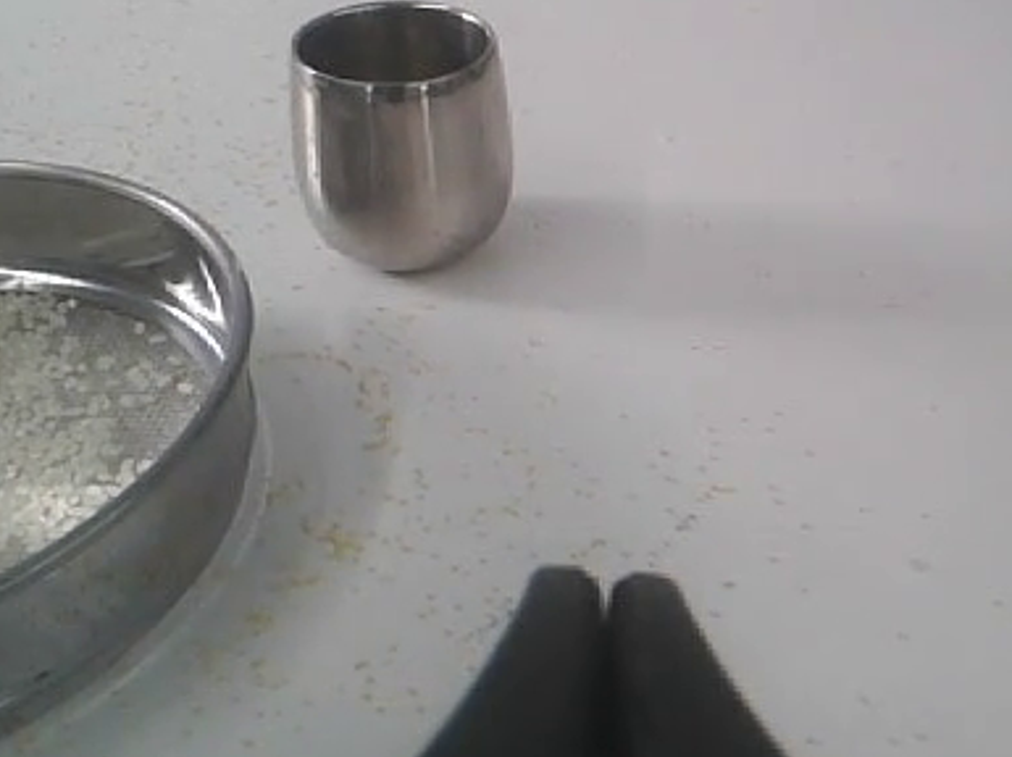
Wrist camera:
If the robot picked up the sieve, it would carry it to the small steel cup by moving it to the right in the frame.
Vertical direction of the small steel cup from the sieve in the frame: up
